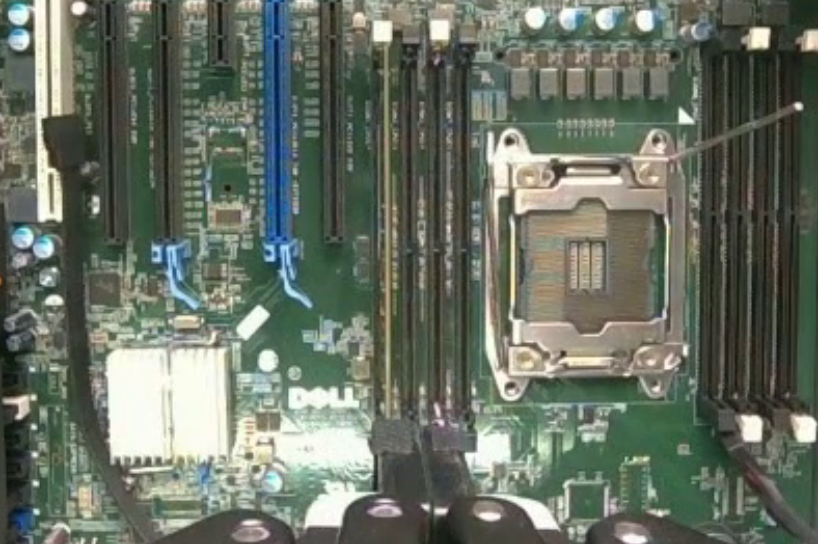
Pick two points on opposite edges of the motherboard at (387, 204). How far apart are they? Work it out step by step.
True span ≈ 30.8 cm
Edges: (8, 219), (817, 189)
Span in the image = √((817 - 8)² + (219 - 189)²) = 810 px
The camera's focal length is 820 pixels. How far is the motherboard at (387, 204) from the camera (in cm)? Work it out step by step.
Distance = focal length · true span / span in the image = 820 · 30.8 / 810 = 31.2 cm
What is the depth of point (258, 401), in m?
0.313
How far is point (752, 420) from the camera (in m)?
0.299
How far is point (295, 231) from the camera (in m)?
0.311
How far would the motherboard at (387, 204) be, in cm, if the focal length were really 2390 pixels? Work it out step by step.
Distance = focal length · true span / span in the image = 2390 · 30.8 / 810 = 90.9 cm
